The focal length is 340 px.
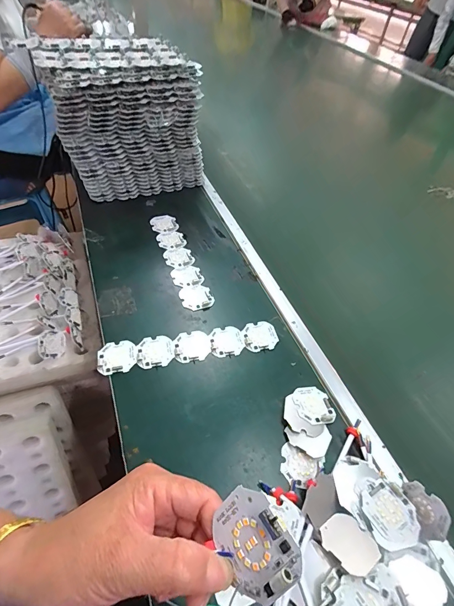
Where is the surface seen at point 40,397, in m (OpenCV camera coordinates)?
(-0.344, 0.175, 0.618)

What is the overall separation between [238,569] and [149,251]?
0.478 metres

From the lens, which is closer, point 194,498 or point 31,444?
point 194,498

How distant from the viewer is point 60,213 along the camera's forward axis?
1101mm

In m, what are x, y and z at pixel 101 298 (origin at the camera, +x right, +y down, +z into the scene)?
(-0.185, -0.007, 0.495)

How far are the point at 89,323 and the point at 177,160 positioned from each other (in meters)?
0.359

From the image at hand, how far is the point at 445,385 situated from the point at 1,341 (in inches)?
35.62

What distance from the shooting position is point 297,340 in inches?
18.48

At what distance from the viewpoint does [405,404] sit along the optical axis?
0.781 metres

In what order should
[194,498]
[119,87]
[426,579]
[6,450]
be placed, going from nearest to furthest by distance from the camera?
[194,498] → [426,579] → [119,87] → [6,450]

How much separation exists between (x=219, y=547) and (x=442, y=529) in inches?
9.68

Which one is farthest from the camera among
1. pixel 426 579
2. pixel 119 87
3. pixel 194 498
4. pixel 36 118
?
pixel 36 118

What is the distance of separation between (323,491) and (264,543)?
0.198 meters

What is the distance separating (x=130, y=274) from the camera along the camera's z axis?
0.534m

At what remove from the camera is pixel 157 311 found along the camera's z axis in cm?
48.3

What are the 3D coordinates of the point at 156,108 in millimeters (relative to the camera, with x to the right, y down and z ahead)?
(-120, -327, 565)

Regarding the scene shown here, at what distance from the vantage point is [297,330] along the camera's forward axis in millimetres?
481

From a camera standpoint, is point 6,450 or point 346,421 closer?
point 346,421

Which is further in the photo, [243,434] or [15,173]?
[15,173]

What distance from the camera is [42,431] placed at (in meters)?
0.605

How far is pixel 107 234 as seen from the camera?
1.963ft

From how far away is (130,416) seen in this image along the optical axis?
383 mm

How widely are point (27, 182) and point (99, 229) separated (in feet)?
2.793
